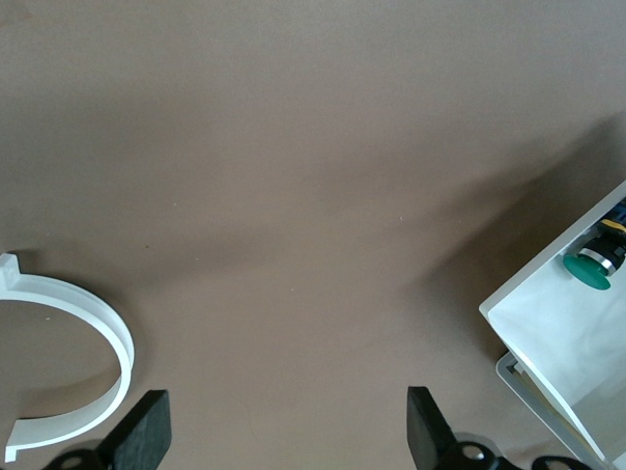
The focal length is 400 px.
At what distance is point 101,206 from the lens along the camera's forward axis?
295mm

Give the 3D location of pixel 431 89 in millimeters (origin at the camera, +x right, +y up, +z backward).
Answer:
(95, 116, -321)

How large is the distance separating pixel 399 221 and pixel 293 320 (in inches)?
5.34

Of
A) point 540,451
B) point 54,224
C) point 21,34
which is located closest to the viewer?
point 21,34

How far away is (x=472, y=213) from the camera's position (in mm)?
383

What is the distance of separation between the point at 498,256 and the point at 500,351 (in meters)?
0.141

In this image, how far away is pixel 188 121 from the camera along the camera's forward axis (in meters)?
0.286

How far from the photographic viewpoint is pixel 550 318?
0.410 meters

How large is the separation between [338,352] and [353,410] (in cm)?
9.5

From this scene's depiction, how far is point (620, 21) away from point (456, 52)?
15.2 centimetres

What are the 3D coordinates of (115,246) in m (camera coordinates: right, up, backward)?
(-0.152, -0.009, -0.310)

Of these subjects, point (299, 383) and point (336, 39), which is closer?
point (336, 39)

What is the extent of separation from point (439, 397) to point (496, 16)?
413 millimetres

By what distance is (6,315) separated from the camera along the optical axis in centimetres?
31.1

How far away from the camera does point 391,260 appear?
383 mm

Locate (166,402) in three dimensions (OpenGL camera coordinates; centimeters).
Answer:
(-5.4, -6.2, -14.7)

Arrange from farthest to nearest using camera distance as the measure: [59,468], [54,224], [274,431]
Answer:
[274,431], [54,224], [59,468]

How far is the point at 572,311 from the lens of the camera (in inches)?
16.37

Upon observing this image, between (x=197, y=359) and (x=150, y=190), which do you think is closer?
(x=150, y=190)

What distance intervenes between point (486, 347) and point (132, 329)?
0.388m

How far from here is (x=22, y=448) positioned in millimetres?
337

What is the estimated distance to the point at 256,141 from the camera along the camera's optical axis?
304mm

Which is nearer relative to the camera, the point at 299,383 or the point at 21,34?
the point at 21,34
